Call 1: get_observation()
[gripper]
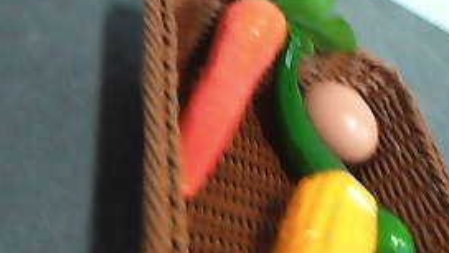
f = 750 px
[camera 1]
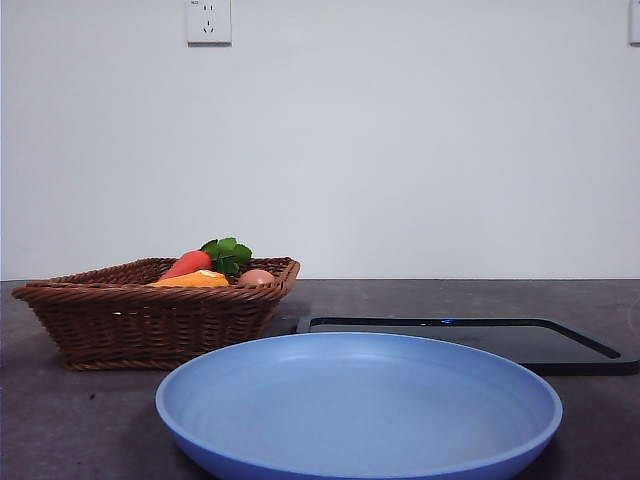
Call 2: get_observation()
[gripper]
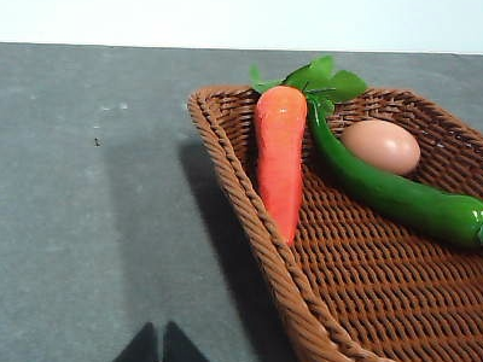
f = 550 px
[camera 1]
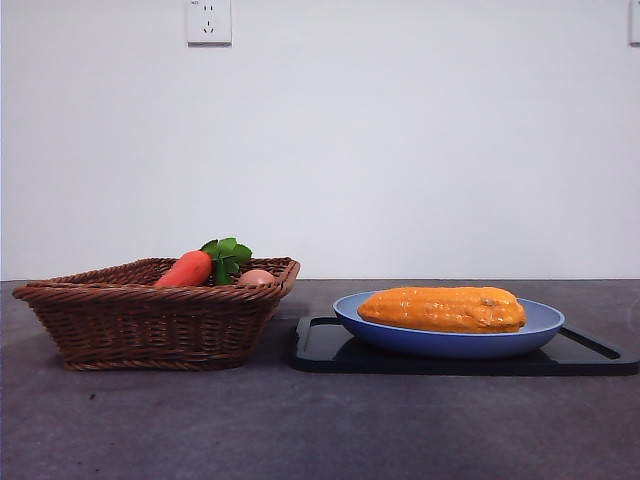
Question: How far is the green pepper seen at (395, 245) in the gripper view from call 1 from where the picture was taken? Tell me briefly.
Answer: Approximately 39 centimeters.

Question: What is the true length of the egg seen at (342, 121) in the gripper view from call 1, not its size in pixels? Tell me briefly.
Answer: Maybe 6 centimeters.

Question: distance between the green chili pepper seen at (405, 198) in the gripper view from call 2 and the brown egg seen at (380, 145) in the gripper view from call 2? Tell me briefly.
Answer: Roughly 6 centimeters.

